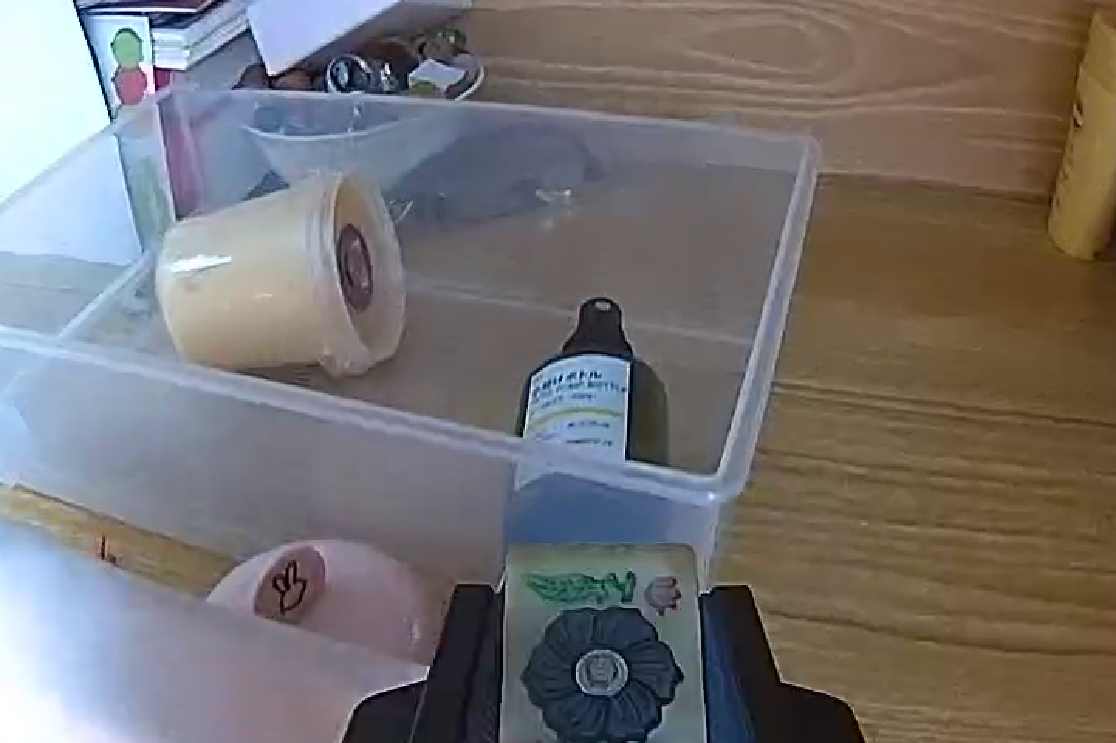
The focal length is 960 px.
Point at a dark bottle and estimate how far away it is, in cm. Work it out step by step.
Pixel: (593, 397)
Endpoints: (543, 365), (665, 387)
Span in pixels = √((665 − 543)² + (387 − 365)²) = 124 px
True span ≈ 3.3 cm
Distance = focal length × true span ÷ span in pixels = 960 × 3.3 ÷ 124 = 25.5 cm
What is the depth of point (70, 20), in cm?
31.5
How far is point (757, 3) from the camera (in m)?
0.391
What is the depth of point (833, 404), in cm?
30.6
